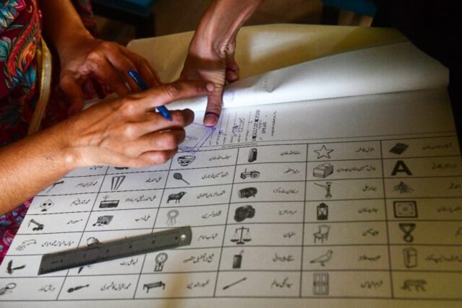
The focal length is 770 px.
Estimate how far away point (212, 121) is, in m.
0.916
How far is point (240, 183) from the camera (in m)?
0.842
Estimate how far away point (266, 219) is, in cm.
80.1
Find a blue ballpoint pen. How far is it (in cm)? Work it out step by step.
Position in the image: (145, 87)
Endpoints: (129, 70), (170, 120)
Span in pixels = √((170 - 129)² + (120 - 70)²) = 65 px
Actual span ≈ 7.9 cm
Distance from the camera = focal length · actual span / span in pixels = 770 · 7.9 / 65 = 93.6 cm
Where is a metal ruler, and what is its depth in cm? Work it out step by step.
Position in the image: (115, 249)
Endpoints: (41, 265), (191, 234)
Span in pixels = √((191 - 41)² + (265 - 234)²) = 153 px
Actual span ≈ 16.3 cm
Distance from the camera = focal length · actual span / span in pixels = 770 · 16.3 / 153 = 82.0 cm
